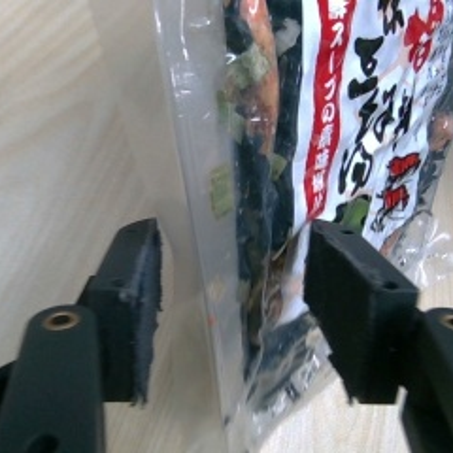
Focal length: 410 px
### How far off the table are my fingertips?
Approx. 69 millimetres.

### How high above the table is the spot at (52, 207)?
Approx. 0 millimetres.

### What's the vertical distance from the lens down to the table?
Approx. 162 millimetres.

